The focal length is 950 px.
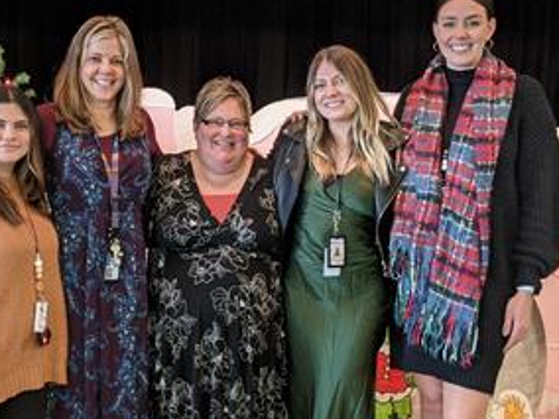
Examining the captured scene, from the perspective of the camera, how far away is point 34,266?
2.35 metres

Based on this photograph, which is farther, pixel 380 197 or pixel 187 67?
pixel 187 67

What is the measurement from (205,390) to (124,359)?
0.79 feet

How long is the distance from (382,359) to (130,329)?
1.24m

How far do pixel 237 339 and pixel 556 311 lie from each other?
1.71m

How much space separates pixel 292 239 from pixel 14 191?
76 cm

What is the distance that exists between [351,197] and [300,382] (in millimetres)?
547

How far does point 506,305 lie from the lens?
8.39ft

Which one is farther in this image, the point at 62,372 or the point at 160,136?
the point at 160,136

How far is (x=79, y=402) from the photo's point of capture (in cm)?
255

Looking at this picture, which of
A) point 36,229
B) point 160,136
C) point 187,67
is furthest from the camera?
point 187,67

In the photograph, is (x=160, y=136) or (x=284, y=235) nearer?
(x=284, y=235)

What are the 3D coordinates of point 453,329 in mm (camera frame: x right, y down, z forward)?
(456, 316, 2509)

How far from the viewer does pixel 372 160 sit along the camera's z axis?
99.2 inches

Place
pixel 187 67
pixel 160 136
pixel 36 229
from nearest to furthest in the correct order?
pixel 36 229 < pixel 160 136 < pixel 187 67

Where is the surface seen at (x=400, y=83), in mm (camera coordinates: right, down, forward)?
(1233, -1288, 9833)

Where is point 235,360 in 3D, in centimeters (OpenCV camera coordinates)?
(-12, 42, 257)

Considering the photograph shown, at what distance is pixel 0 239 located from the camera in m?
2.27

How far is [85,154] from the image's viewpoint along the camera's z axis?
8.19ft

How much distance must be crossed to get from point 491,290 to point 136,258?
3.13 ft

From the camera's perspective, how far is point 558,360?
376cm

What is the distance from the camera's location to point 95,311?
2528 millimetres

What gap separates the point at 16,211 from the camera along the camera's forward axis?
91.9 inches
